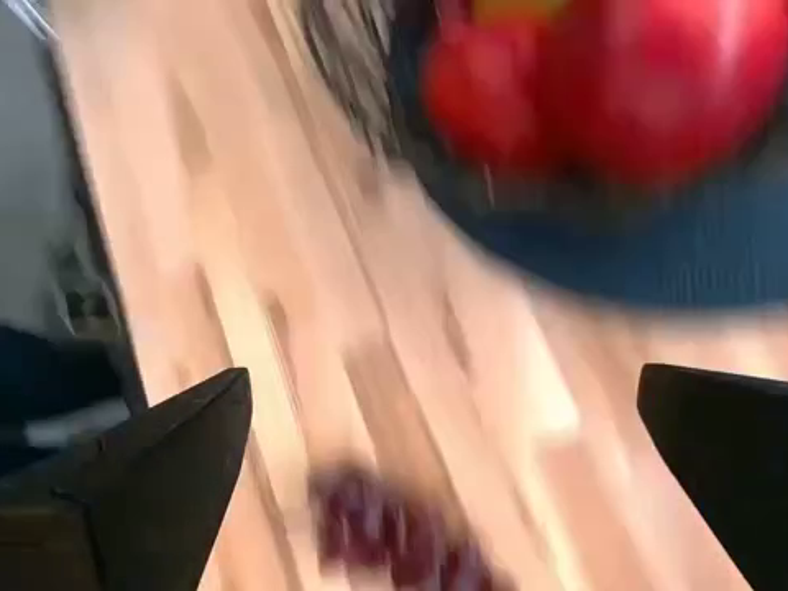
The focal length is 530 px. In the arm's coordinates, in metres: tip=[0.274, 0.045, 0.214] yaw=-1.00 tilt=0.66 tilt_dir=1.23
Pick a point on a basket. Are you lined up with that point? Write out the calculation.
Basket: at (685, 265)
Going straight down, the gripper lands at: (580, 379)
Error right in the picture ≈ 0.057 m
Error up in the picture ≈ 0.062 m
Picture right, in the arm's axes = (cos(yaw), sin(yaw)) = (cos(-1.00), sin(-1.00)) = (0.540, -0.841)
Picture up, in the arm's axes = (-sin(yaw), cos(yaw)) = (0.841, 0.540)
Move = error right * picture right + error up * picture up = 0.057 * (0.540, -0.841) + 0.062 * (0.841, 0.540) = (0.083, -0.014) m
New position = tip + move = (0.274, 0.045) + (0.083, -0.014) = (0.357, 0.031) m
Length of the move = sqrt(0.083^2 + (-0.014)^2) = 0.084 m
Lined up (within 0.02 m)? 0.084 >= 0.02, so no
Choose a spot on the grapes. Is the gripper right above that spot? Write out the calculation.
Grapes: at (389, 526)
Going straight down, the gripper lands at: (580, 379)
Error right in the picture ≈ -0.114 m
Error up in the picture ≈ -0.090 m
Picture right, in the arm's axes = (cos(yaw), sin(yaw)) = (cos(-1.00), sin(-1.00)) = (0.540, -0.841)
Picture up, in the arm's axes = (-sin(yaw), cos(yaw)) = (0.841, 0.540)
Move = error right * picture right + error up * picture up = -0.114 * (0.540, -0.841) + (-0.090) * (0.841, 0.540) = (-0.137, 0.047) m
New position = tip + move = (0.274, 0.045) + (-0.137, 0.047) = (0.137, 0.092) m
Length of the move = sqrt((-0.137)^2 + 0.047^2) = 0.145 m
Lined up (within 0.02 m)? 0.145 >= 0.02, so no
